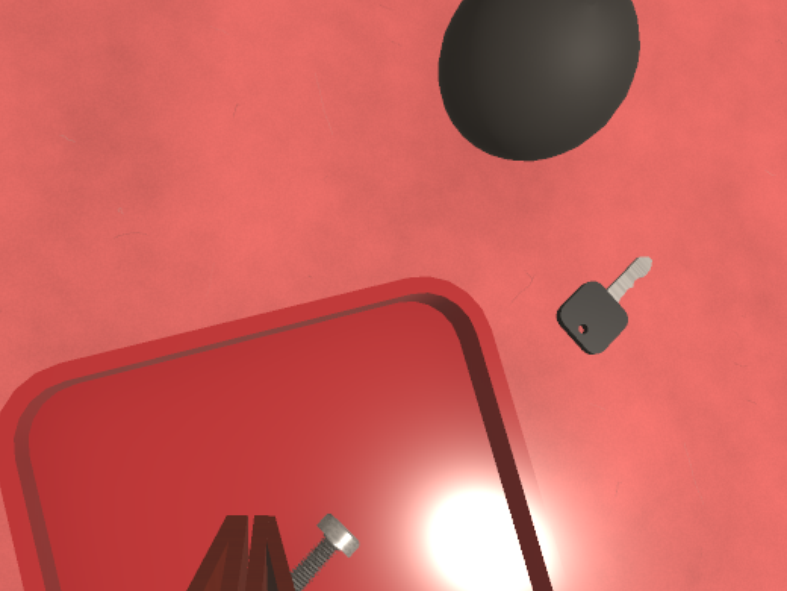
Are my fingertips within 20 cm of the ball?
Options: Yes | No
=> Yes
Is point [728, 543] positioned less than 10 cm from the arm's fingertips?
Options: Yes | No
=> No
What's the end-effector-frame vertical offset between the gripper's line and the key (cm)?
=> up by 0.4 cm
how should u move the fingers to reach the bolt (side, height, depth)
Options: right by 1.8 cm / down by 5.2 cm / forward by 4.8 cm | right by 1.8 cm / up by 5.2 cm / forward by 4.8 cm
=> right by 1.8 cm / down by 5.2 cm / forward by 4.8 cm
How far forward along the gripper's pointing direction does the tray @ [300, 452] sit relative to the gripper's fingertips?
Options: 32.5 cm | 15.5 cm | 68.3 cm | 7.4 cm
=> 7.4 cm
